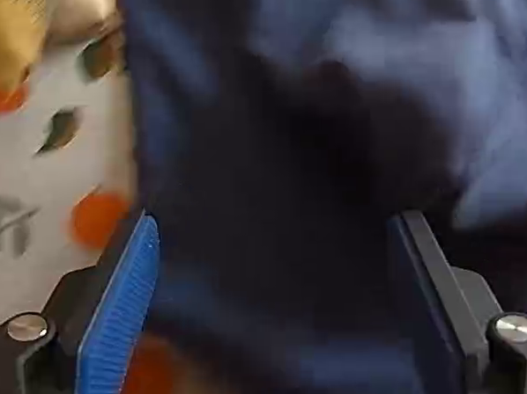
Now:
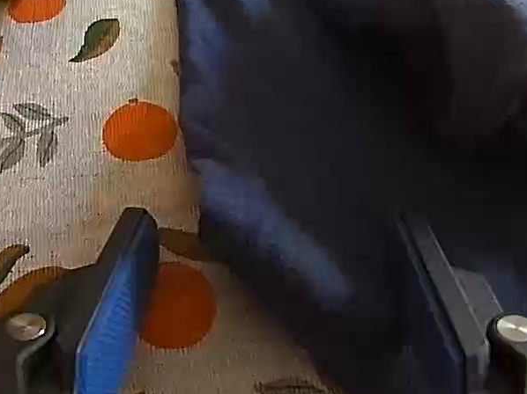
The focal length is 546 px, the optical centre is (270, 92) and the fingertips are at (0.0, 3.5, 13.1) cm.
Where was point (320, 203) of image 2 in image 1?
[269, 283]
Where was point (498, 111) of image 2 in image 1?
[423, 197]
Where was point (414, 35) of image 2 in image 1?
[347, 122]
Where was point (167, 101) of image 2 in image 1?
[127, 190]
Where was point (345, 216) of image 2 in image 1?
[287, 298]
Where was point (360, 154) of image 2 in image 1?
[301, 238]
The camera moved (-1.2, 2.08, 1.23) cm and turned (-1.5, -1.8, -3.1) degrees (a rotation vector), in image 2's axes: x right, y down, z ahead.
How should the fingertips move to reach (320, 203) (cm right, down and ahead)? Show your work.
Same point in image 1: (269, 283)
Lens distortion: too large to triangulate
Estimated depth ≈ 12.9 cm
Right of the camera = (x - centre x) × depth / focal length = (320 - 270) × 12.9 / 546 = 1.2 cm
Down from the camera = (y - centre y) × depth / focal length = (203 - 92) × 12.9 / 546 = 2.6 cm
From the fingertips = (right, down, depth) - fingertips = (1.2, 2.6, 12.9) - (0.0, 3.5, 13.1) = (1.2, -0.9, -0.2) cm
Is that point where the fingertips would close? yes
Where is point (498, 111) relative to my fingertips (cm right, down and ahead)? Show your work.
Same point in image 1: (423, 197)
Lens distortion: significant, but it mostly cancels in the depth
Corrected for the turn = (423, 197) rotated by (1.5, 1.8, 3.1) degrees = (435, 192)
Parallax in y = 192 - 111 = 81 px
Pixels from centre = 192 - 92 = 100 px
Depth = (focal length × move down - pixels from centre × move ahead) / parallax = (546 × 2.08 - 100 × 1.23) / 81 = (1135.68 - 123) / 81 = 1012.68 / 81 = 12.5 cm
Right of the camera ≈ 5.6 cm
Down from the camera ≈ 0.5 cm
From the fingertips = (right, down, depth) - fingertips = (5.6, 0.5, 12.5) - (0.0, 3.5, 13.1) = (5.6, -3.0, -0.6) cm
Is that point where the fingertips would close? no
